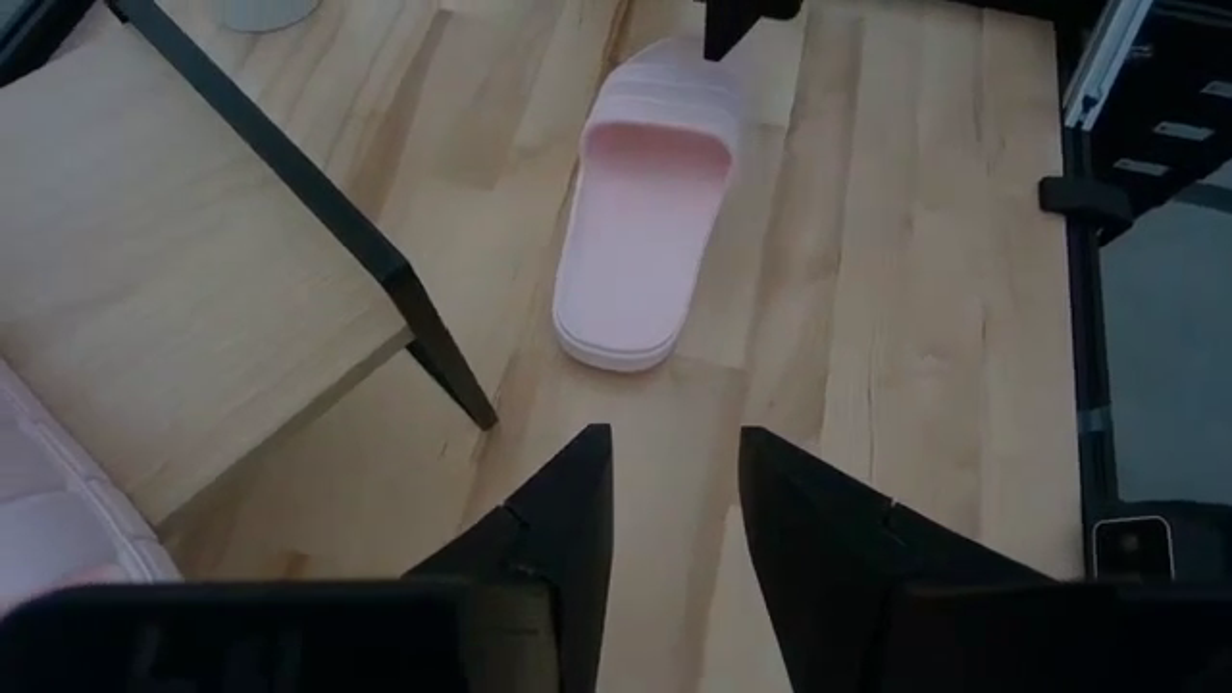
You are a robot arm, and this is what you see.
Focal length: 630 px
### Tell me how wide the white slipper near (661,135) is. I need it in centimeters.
8.8 cm

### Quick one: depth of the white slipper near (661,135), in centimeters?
36.6 cm

